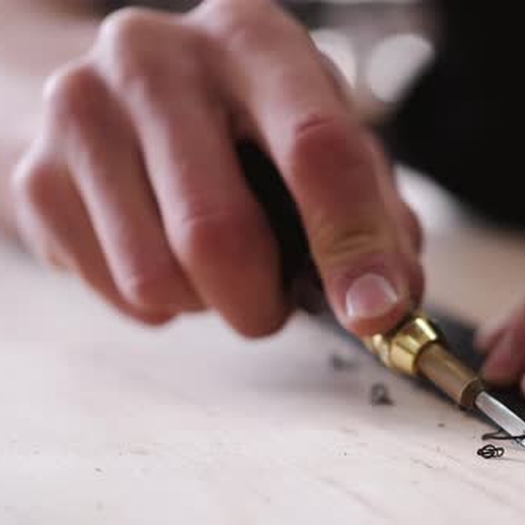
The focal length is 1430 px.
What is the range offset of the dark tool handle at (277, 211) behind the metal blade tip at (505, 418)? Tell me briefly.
Roughly 4.9 cm farther from the camera.
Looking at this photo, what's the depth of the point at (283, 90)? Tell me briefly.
Somewhere near 32.0 cm.
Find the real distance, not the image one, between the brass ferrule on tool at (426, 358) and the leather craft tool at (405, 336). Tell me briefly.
Somewhere around 0.7 cm.
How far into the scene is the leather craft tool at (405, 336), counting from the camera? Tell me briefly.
Estimated at 29.9 cm.
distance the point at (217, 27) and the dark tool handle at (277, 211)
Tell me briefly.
Straight line: 4.6 cm.
